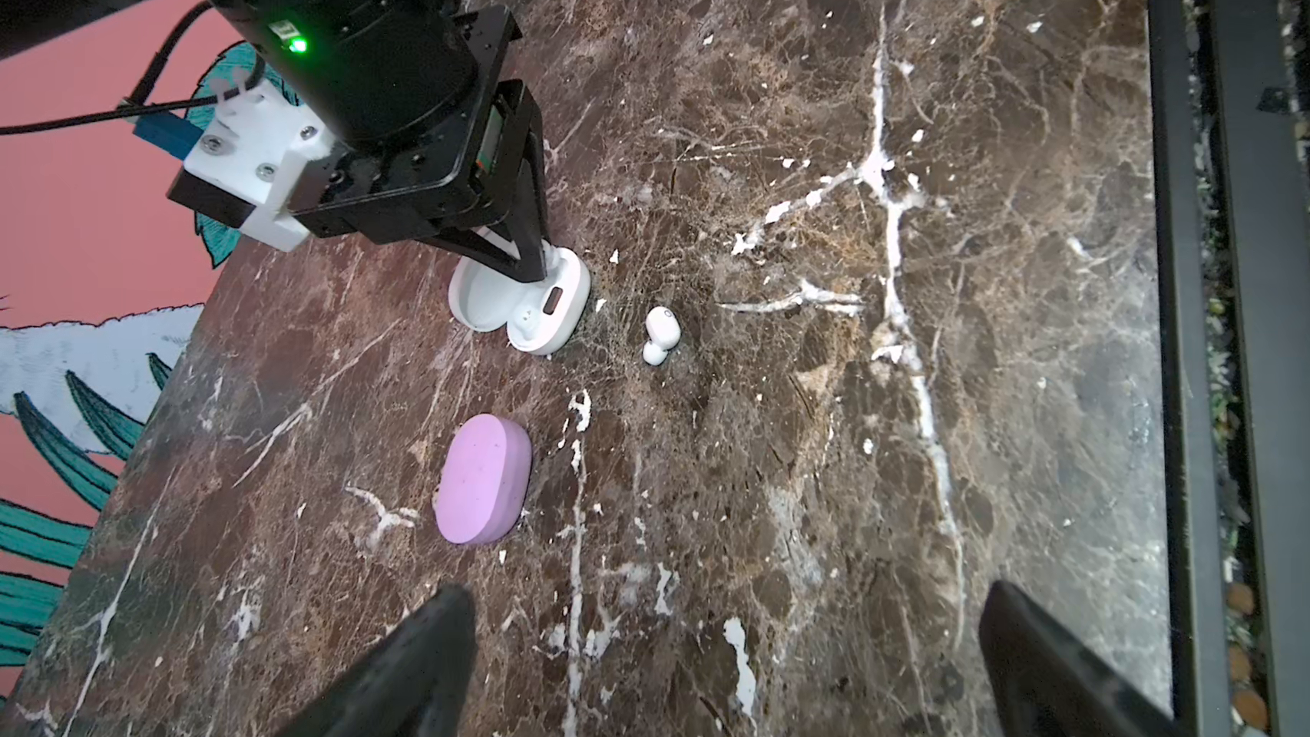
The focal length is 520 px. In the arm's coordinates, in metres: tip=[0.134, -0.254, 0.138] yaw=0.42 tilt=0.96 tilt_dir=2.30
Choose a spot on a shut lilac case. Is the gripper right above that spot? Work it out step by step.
Shut lilac case: pixel (484, 481)
Going straight down, the gripper lands at: (847, 586)
Error right in the image ≈ -0.169 m
Error up in the image ≈ 0.044 m
Image right, in the arm's axes = (cos(yaw), sin(yaw)) = (cos(0.42), sin(0.42)) = (0.913, 0.408)
Image up, in the arm's axes = (-sin(yaw), cos(yaw)) = (-0.408, 0.913)
Move = error right * image right + error up * image up = -0.169 * (0.913, 0.408) + 0.044 * (-0.408, 0.913) = (-0.172, -0.029) m
Target = tip + move = (0.134, -0.254) + (-0.172, -0.029) = (-0.038, -0.283) m
Length of the move = sqrt((-0.172)^2 + (-0.029)^2) = 0.174 m
Lined up (within 0.02 m)? 0.174 >= 0.02, so no
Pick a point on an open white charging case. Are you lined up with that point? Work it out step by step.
Open white charging case: pixel (523, 305)
Going straight down, the gripper lands at: (847, 586)
Error right in the image ≈ -0.164 m
Error up in the image ≈ 0.135 m
Image right, in the arm's axes = (cos(yaw), sin(yaw)) = (cos(0.42), sin(0.42)) = (0.913, 0.408)
Image up, in the arm's axes = (-sin(yaw), cos(yaw)) = (-0.408, 0.913)
Move = error right * image right + error up * image up = -0.164 * (0.913, 0.408) + 0.135 * (-0.408, 0.913) = (-0.205, 0.056) m
Target = tip + move = (0.134, -0.254) + (-0.205, 0.056) = (-0.071, -0.198) m
Length of the move = sqrt((-0.205)^2 + 0.056^2) = 0.213 m
Lined up (within 0.02 m)? 0.213 >= 0.02, so no
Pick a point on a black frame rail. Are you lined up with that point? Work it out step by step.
Black frame rail: pixel (1245, 348)
Going straight down, the gripper lands at: (847, 586)
Error right in the image ≈ 0.145 m
Error up in the image ≈ 0.069 m
Image right, in the arm's axes = (cos(yaw), sin(yaw)) = (cos(0.42), sin(0.42)) = (0.913, 0.408)
Image up, in the arm's axes = (-sin(yaw), cos(yaw)) = (-0.408, 0.913)
Move = error right * image right + error up * image up = 0.145 * (0.913, 0.408) + 0.069 * (-0.408, 0.913) = (0.104, 0.122) m
Target = tip + move = (0.134, -0.254) + (0.104, 0.122) = (0.238, -0.132) m
Length of the move = sqrt(0.104^2 + 0.122^2) = 0.160 m
Lined up (within 0.02 m)? 0.160 >= 0.02, so no
